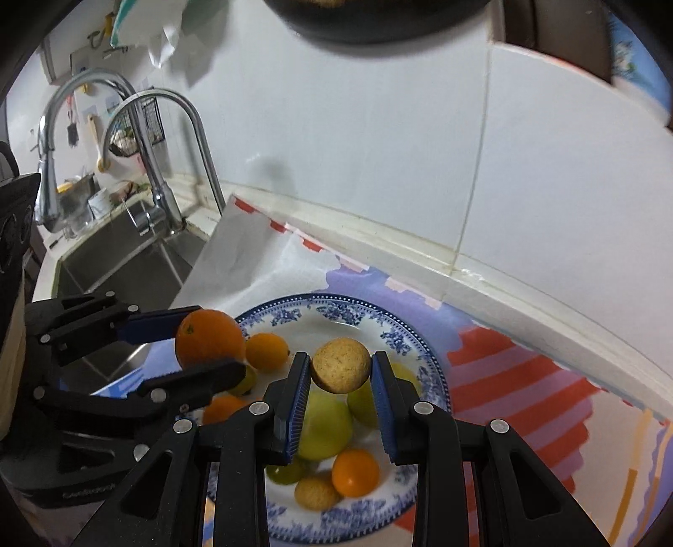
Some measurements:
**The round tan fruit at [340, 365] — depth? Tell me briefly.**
10.8 centimetres, roughly.

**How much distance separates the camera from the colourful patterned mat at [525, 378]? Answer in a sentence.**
I'd estimate 18.4 centimetres.

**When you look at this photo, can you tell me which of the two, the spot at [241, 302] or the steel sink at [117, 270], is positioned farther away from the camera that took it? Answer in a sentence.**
I'd go with the steel sink at [117, 270].

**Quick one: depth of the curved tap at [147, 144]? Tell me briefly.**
Depth: 30.8 centimetres.

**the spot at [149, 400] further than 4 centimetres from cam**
Yes

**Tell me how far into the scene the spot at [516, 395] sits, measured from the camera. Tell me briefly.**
Close to 17.7 centimetres.

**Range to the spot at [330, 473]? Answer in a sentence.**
That's 14.3 centimetres.

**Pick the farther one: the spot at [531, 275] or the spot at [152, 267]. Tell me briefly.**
Looks like the spot at [152, 267].

